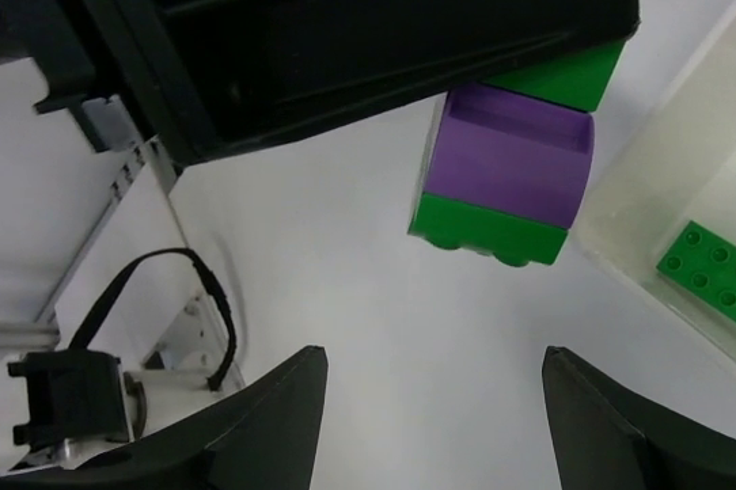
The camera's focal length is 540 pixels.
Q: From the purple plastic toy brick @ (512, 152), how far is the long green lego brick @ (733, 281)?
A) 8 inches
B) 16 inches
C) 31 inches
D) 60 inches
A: A
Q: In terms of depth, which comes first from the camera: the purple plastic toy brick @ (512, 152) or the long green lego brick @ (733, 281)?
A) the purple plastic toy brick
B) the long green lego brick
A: A
